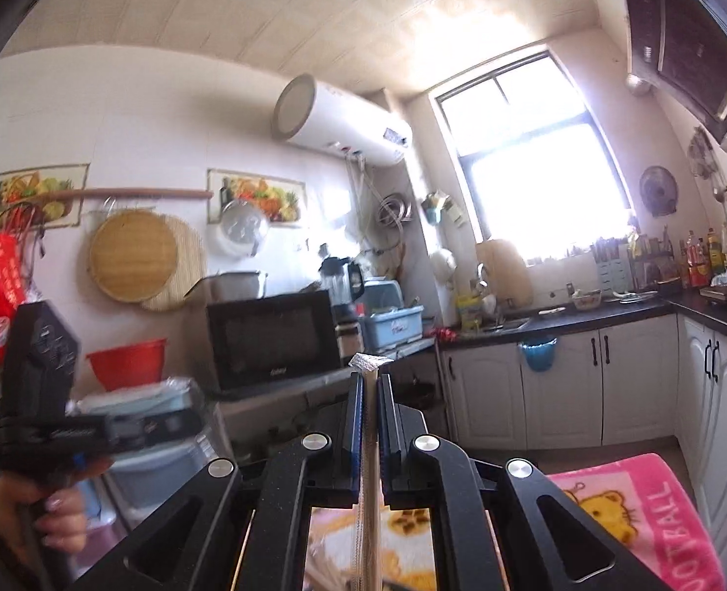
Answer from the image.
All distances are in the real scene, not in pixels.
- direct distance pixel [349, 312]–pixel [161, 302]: 75.3 cm.
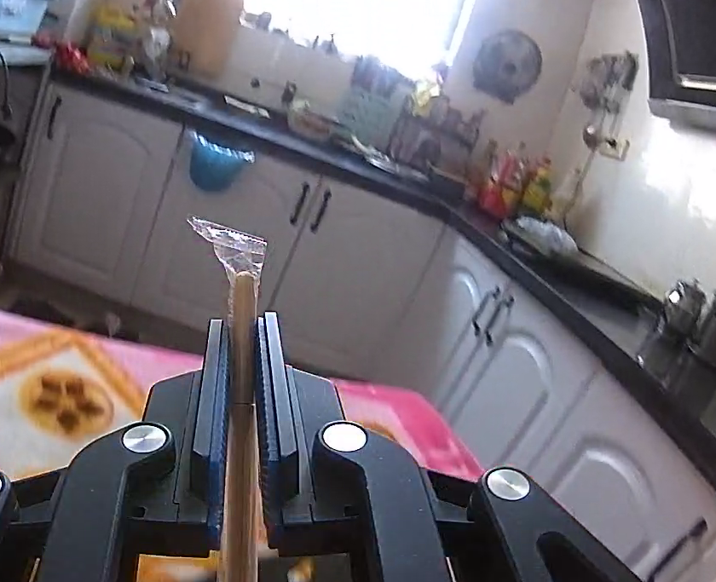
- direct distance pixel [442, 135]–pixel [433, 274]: 64.4 cm.
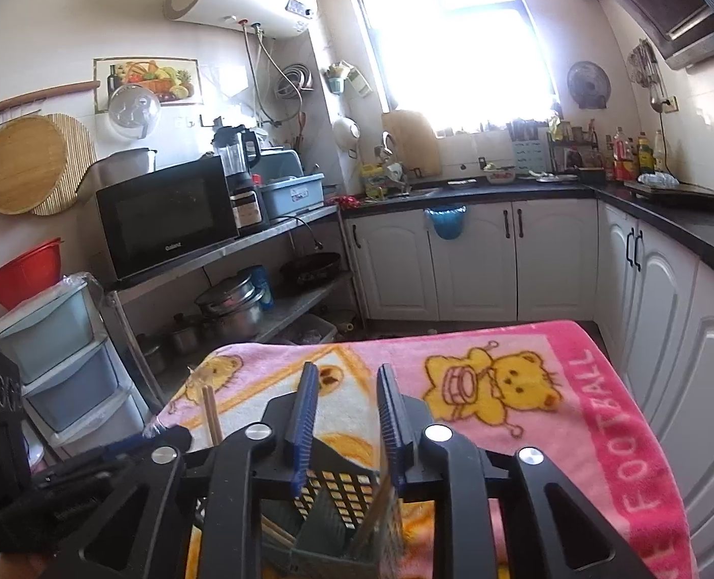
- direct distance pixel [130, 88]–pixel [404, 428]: 148.4 cm.
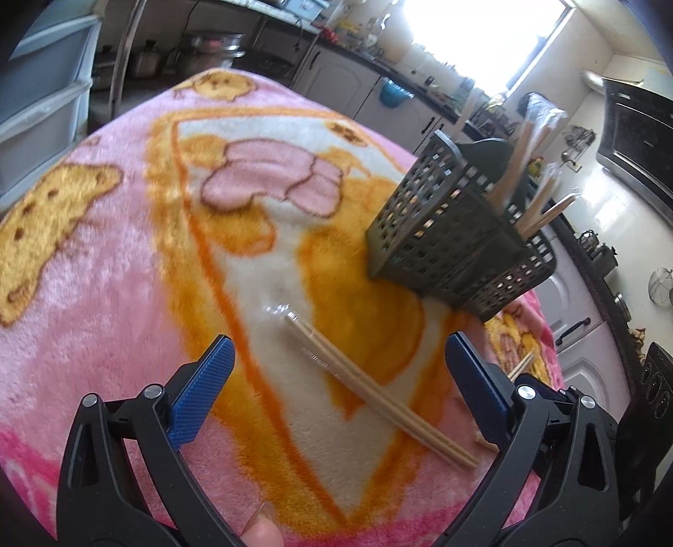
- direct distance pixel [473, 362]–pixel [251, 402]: 10.5 cm.
